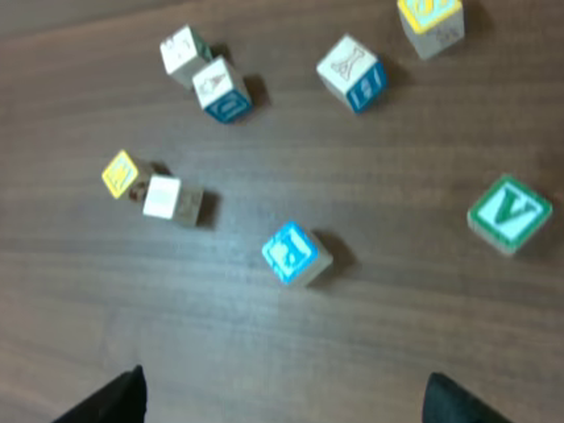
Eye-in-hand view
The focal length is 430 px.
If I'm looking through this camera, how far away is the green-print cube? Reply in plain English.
That's 8.5 inches.

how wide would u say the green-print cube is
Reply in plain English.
Probably around 1.3 inches.

